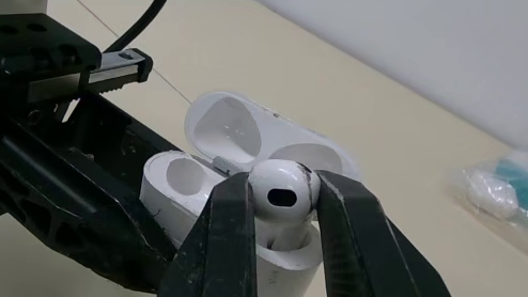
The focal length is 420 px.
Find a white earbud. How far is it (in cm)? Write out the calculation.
Location: (284, 185)
Opposite edges: (284, 160), (284, 250)
Apparent size = 250 − 160 = 90 px
Real size ≈ 2.2 cm
Depth = focal length × real size / apparent size = 420 × 2.2 / 90 = 10.3 cm
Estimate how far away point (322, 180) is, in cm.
9.4
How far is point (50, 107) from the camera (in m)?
0.131
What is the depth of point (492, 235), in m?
0.384
